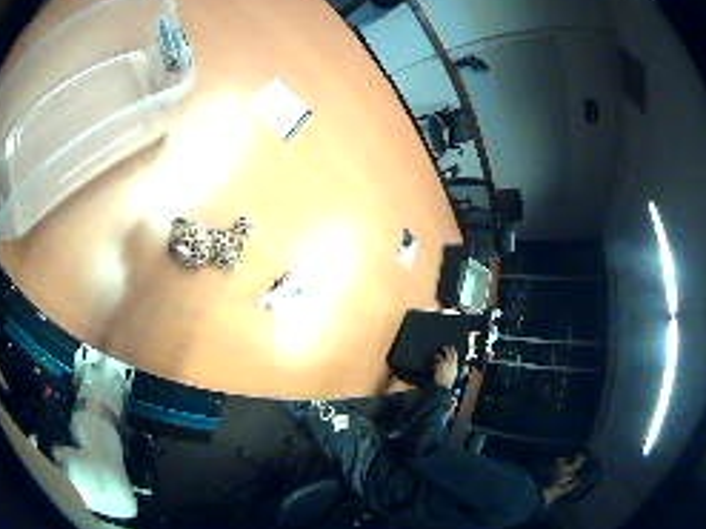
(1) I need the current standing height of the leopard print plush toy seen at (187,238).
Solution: 7.6 cm
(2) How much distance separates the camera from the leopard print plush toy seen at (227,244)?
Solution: 37.4 cm
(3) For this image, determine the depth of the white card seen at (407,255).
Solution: 99.3 cm
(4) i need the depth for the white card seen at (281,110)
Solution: 52.6 cm
